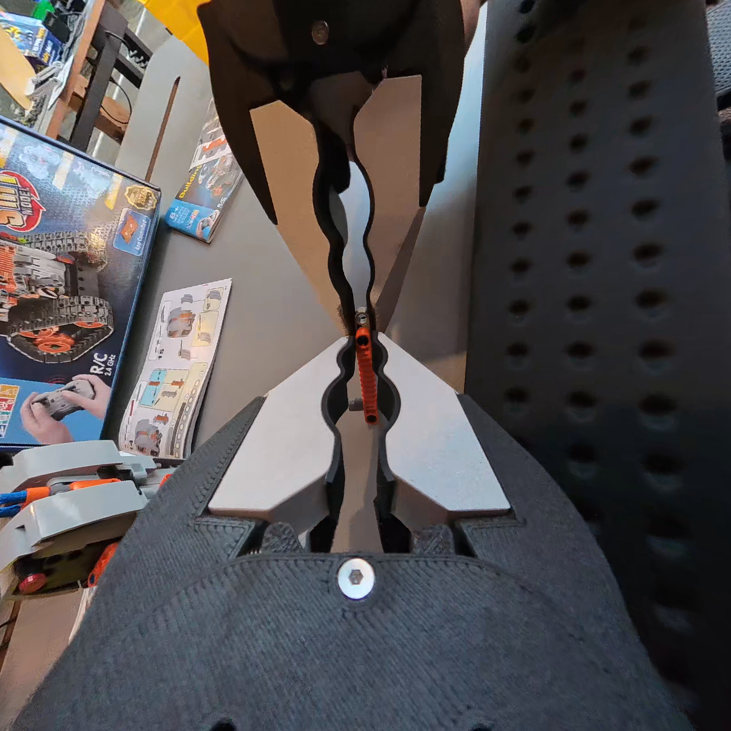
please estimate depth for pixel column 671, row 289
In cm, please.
12.2 cm.
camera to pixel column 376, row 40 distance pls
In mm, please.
102 mm.
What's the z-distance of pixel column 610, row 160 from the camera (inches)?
5.6 in.
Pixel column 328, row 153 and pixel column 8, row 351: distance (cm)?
36.6 cm.
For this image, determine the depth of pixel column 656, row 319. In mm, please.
122 mm.
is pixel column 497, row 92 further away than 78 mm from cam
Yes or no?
Yes.
